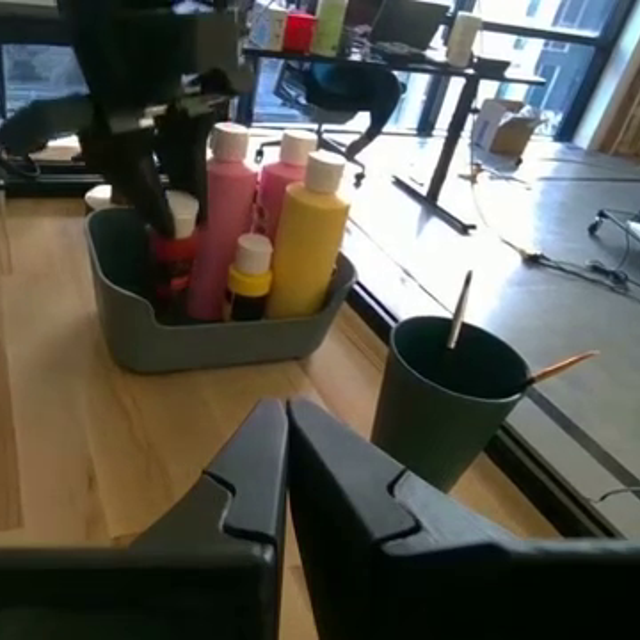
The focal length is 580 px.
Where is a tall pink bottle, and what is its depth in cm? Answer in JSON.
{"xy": [228, 203], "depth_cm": 43.8}
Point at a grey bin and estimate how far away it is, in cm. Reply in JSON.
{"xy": [191, 329], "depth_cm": 41.6}
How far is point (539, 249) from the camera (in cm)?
300.5
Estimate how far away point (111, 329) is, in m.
0.421
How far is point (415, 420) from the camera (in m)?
0.328
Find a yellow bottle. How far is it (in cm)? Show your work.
Location: (315, 232)
Edges: (291, 316), (328, 153)
Size in the image = √((328 - 291)² + (316 - 153)²) = 167 px
Physical size ≈ 12.8 cm
Depth = focal length · physical size / size in the image = 580 · 12.8 / 167 = 44.5 cm
